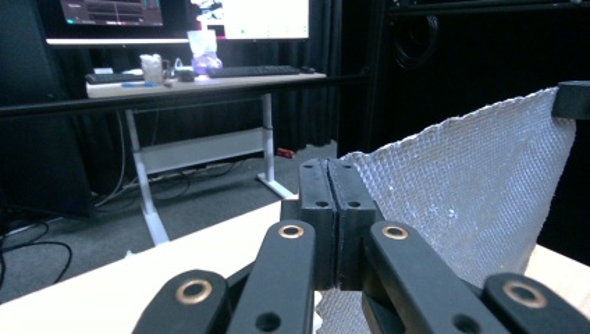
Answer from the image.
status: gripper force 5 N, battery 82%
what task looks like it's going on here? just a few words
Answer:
handling a cloth, maybe folding it
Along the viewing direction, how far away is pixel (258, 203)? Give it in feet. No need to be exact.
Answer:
6 feet
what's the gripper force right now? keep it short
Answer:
5 N
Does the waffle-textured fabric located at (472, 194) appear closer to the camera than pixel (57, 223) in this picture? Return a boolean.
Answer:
true
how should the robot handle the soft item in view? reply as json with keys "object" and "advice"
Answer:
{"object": "grey textured cloth", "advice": "pinch it near the edges or corners and move slowly so it doesn't slip or bunch up"}
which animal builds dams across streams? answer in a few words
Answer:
the beaver
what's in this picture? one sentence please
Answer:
a black robot gripper is holding up a grey textured cloth over a pale table, with a white desk, a keyboard and bright screens in the background.
